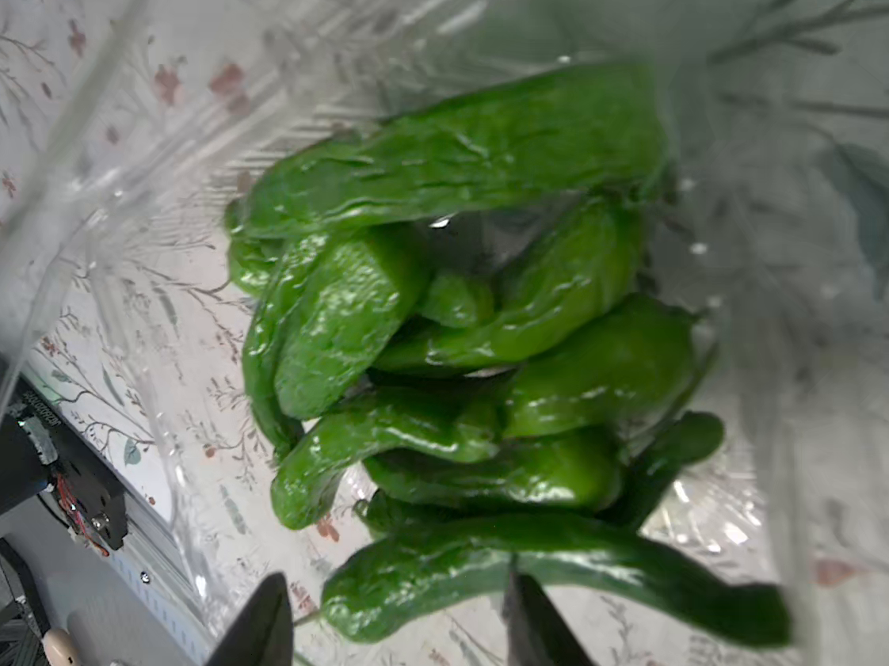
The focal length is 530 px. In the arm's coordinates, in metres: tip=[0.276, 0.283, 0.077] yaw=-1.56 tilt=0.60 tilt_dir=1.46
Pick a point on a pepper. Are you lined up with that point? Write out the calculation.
Pepper: at (429, 566)
Where the gripper would land if lowered vertically: (453, 542)
Offset right in the image ≈ -0.004 m
Offset up in the image ≈ -0.006 m
Image right, in the arm's axes = (cos(yaw), sin(yaw)) = (cos(-1.56), sin(-1.56)) = (0.011, -1.000)
Image up, in the arm's axes = (-sin(yaw), cos(yaw)) = (1.000, 0.011)
Move = offset right × image right + offset up × image up = -0.004 × (0.011, -1.000) + (-0.006) × (1.000, 0.011) = (-0.006, 0.004) m
Target = tip + move = (0.276, 0.283) + (-0.006, 0.004) = (0.270, 0.287) m
Distance to move = √((-0.006)² + 0.004²) = 0.007 m
Lined up (within 0.02 m)? 0.007 < 0.02, so yes
